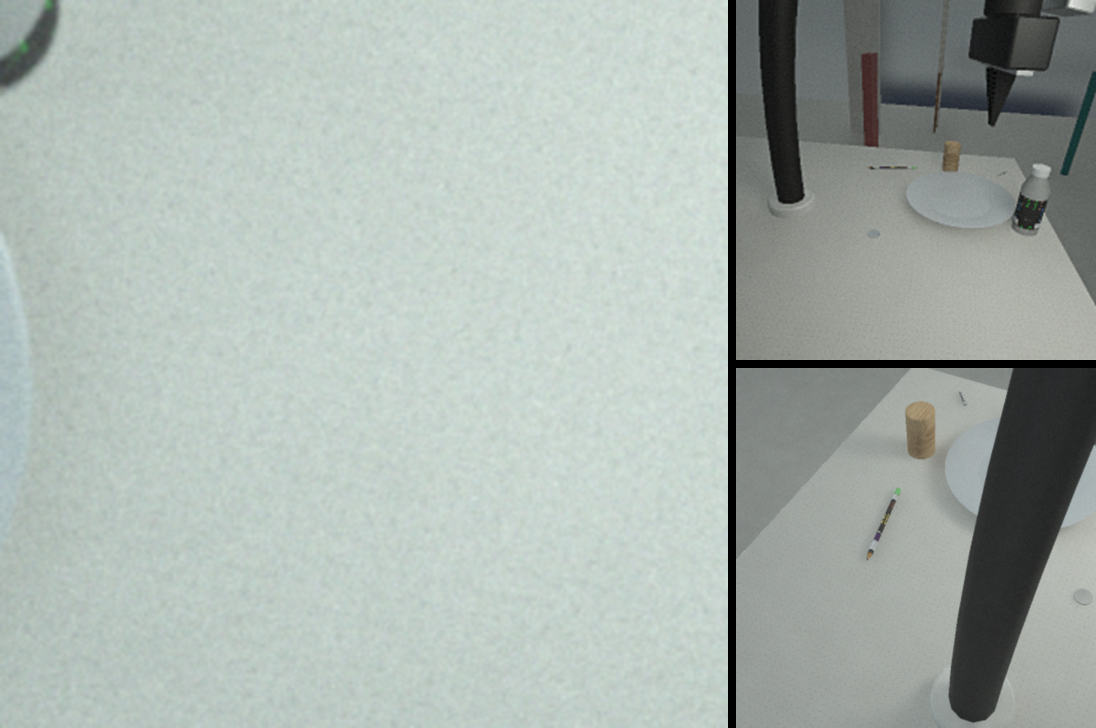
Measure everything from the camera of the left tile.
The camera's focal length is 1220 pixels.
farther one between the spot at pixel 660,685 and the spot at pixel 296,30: The spot at pixel 660,685.
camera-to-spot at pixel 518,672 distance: 0.40 m.
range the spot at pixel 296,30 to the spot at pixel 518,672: 0.21 m.
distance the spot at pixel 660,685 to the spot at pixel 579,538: 0.06 m.
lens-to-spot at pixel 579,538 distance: 0.40 m.
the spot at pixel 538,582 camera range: 0.40 m.
